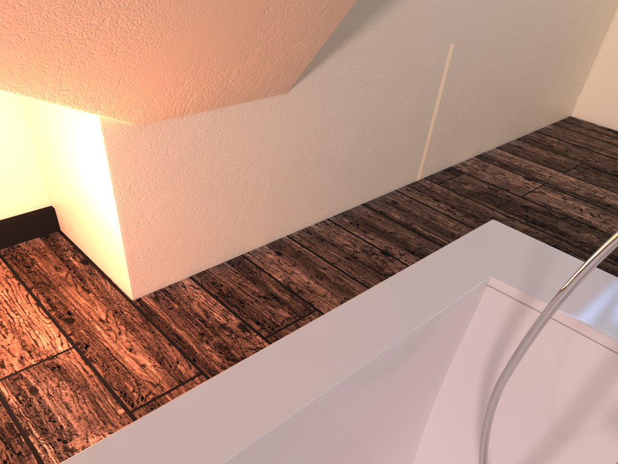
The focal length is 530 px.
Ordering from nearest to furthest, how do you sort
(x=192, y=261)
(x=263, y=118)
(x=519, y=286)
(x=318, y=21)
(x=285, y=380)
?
1. (x=285, y=380)
2. (x=519, y=286)
3. (x=318, y=21)
4. (x=263, y=118)
5. (x=192, y=261)

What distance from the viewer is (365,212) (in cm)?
220

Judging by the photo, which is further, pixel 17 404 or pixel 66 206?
pixel 66 206

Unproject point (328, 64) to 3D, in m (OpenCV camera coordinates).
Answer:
(0.06, -0.60, 1.69)

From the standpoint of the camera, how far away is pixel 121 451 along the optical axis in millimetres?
479

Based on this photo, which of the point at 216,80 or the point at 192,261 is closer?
the point at 216,80

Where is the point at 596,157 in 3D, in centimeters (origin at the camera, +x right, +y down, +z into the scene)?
(153, -51, 285)

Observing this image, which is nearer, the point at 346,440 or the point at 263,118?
the point at 346,440

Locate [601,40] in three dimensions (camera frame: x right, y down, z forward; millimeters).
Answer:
(1690, -1231, 3091)

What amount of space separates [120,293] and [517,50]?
2049 millimetres

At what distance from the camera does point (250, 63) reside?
4.38ft

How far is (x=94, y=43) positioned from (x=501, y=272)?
2.64 feet

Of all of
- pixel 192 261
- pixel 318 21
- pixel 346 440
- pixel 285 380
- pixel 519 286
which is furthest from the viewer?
pixel 192 261

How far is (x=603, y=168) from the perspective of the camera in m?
2.75

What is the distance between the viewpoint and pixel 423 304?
671 mm

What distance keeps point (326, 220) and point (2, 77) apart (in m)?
1.35

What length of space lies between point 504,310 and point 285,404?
0.36 meters

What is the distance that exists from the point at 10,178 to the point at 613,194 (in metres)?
2.52

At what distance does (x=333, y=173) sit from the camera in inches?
78.8

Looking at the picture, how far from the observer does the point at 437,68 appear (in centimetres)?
211

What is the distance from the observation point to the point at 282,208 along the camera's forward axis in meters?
1.90

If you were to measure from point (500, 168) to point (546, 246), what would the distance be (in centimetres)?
198

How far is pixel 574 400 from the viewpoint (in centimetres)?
70
